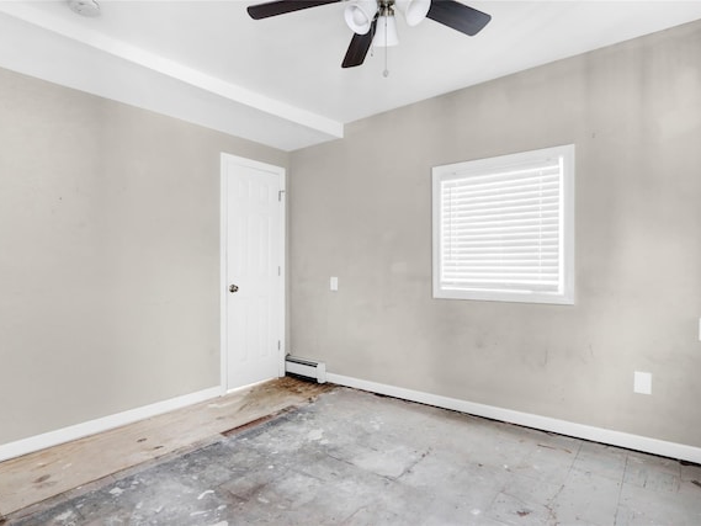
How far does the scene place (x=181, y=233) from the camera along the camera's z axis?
3527 mm

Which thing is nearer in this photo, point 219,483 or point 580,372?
point 219,483

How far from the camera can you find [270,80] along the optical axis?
123 inches

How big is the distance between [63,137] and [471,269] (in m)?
3.20

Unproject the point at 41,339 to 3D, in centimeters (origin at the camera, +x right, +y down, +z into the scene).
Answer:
(-209, 52, 268)

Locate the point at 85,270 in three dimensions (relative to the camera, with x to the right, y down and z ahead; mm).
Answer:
(-1938, 54, 2907)

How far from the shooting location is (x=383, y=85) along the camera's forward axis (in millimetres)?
3264

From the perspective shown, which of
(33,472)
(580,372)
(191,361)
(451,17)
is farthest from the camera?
(191,361)

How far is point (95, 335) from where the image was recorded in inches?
116

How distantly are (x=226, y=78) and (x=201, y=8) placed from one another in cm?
80

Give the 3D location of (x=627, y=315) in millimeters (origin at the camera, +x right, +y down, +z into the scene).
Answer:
(1785, 342, 2681)

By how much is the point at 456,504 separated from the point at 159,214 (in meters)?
2.99

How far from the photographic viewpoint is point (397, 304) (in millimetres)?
3739

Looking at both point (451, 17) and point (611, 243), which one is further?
point (611, 243)

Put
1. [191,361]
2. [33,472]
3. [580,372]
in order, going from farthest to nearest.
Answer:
[191,361] → [580,372] → [33,472]

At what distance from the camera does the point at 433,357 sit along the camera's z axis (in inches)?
138

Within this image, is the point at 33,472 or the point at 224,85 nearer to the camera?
the point at 33,472

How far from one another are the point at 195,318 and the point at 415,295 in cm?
199

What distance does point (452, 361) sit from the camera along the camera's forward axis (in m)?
3.39

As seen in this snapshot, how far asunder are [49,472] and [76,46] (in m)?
2.54

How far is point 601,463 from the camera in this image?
8.19 ft

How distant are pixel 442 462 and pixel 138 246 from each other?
275cm

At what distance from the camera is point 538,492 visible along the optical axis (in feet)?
7.24
